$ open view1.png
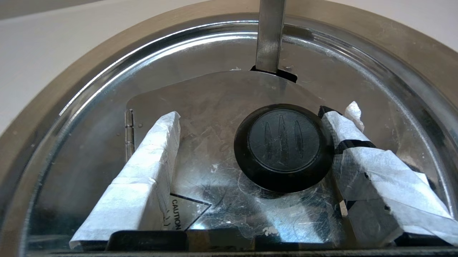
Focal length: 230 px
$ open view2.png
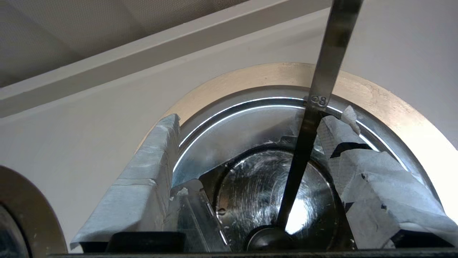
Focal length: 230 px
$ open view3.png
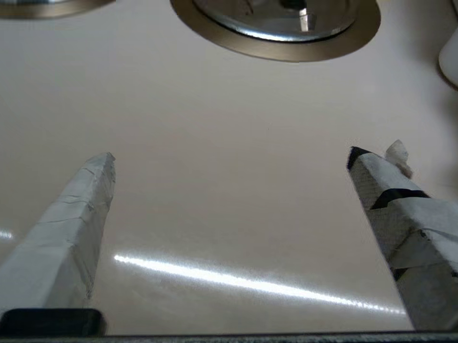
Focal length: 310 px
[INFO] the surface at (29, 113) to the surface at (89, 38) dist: 12.8 cm.
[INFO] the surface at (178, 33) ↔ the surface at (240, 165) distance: 20.9 cm.
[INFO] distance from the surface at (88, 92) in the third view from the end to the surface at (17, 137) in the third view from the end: 5.3 cm.
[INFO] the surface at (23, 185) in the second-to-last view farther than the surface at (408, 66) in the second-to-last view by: 3.8 cm.
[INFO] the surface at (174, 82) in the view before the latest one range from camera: 25.5 cm.
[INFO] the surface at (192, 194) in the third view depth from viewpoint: 25.7 cm.
